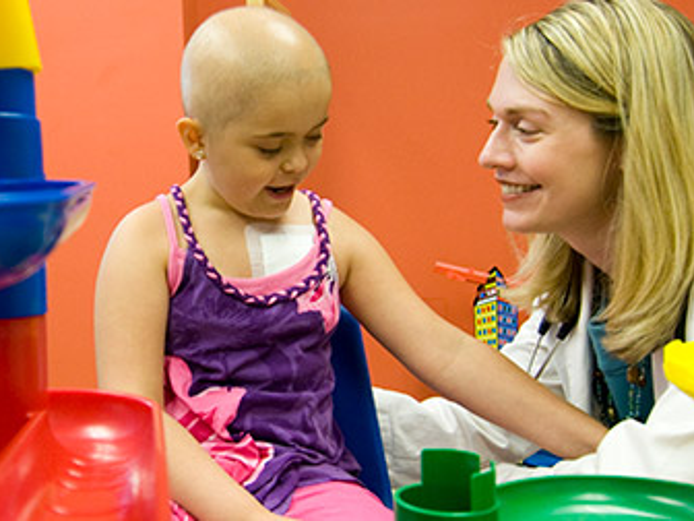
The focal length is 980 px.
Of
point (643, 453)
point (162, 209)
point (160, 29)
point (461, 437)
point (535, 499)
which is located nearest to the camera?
point (535, 499)

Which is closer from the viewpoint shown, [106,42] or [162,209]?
[162,209]

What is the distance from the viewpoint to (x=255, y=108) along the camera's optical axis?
101cm

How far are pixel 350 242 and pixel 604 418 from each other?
0.44 metres

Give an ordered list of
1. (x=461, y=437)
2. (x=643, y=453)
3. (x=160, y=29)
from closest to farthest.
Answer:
1. (x=643, y=453)
2. (x=461, y=437)
3. (x=160, y=29)

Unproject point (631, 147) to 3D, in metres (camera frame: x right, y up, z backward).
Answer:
(0.32, 0.13, -1.12)

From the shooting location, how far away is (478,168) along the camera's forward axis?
267cm

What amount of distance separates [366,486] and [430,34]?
1.73 meters

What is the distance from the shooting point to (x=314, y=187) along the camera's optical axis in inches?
110

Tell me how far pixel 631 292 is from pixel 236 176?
1.53 ft

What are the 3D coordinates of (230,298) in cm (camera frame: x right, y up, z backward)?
(-13, -4, -107)

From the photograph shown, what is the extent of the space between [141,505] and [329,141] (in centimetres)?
232

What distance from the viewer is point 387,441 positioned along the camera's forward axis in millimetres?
1437

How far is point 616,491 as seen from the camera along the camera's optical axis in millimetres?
423

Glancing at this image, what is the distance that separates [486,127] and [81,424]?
7.06ft

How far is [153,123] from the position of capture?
238 cm

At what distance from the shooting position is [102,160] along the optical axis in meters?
2.41

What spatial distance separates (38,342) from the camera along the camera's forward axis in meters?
0.55

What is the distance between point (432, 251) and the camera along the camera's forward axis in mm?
2743

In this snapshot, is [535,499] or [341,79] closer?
[535,499]

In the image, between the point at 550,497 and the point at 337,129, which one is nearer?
the point at 550,497

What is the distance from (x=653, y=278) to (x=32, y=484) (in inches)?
30.8

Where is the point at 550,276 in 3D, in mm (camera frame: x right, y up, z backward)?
(296, -23, -1448)
